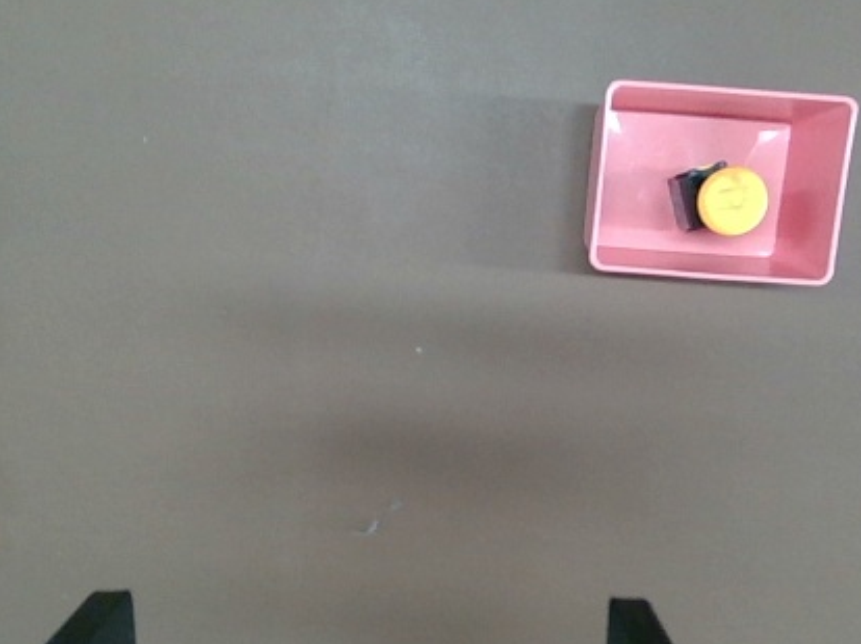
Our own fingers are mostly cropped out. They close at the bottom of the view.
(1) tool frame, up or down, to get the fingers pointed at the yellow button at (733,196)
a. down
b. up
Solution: b
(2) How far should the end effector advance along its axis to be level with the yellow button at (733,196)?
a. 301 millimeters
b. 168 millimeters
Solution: a
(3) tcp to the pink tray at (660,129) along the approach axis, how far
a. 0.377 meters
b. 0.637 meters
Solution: a
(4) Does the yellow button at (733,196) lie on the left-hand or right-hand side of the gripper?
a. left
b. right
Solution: b
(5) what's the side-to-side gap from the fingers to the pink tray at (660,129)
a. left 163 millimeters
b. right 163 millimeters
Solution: b
